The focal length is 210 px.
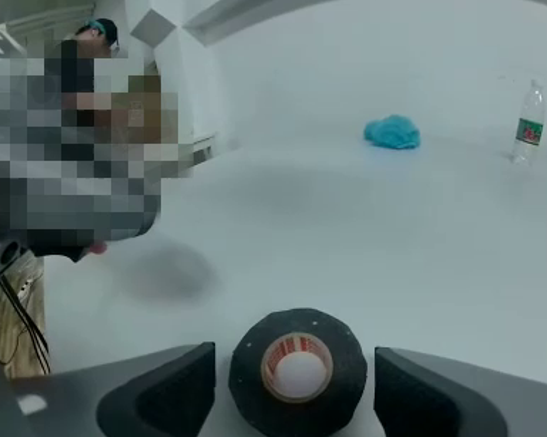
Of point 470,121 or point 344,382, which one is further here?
point 470,121

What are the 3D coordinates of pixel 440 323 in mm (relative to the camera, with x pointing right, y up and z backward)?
(118, -73, -115)

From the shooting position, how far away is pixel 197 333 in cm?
15.0

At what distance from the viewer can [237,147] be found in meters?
1.505

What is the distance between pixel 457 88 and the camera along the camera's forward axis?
23.18 inches

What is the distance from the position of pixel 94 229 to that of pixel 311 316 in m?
0.115

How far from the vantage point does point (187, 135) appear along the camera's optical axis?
137.9cm

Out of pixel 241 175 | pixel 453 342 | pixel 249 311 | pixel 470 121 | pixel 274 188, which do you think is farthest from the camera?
pixel 470 121

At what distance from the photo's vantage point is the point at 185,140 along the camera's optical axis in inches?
46.01

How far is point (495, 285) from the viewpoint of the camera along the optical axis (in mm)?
125

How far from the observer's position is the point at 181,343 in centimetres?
14.4

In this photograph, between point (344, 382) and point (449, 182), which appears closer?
point (344, 382)

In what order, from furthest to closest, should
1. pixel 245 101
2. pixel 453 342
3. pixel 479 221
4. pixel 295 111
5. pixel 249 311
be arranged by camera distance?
pixel 245 101, pixel 295 111, pixel 479 221, pixel 249 311, pixel 453 342

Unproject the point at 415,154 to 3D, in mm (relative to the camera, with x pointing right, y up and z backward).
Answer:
(328, 160, -443)

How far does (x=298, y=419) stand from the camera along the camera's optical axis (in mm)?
67

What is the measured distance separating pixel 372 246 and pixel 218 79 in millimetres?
1541

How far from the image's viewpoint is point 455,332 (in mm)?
106

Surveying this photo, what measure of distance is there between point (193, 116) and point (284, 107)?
0.653m

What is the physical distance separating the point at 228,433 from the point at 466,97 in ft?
3.482

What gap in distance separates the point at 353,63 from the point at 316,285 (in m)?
1.007

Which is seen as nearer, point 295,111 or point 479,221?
point 479,221

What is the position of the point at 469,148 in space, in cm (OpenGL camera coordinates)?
(54.8, 21.9, -46.9)

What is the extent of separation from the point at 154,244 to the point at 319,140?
1.852 feet
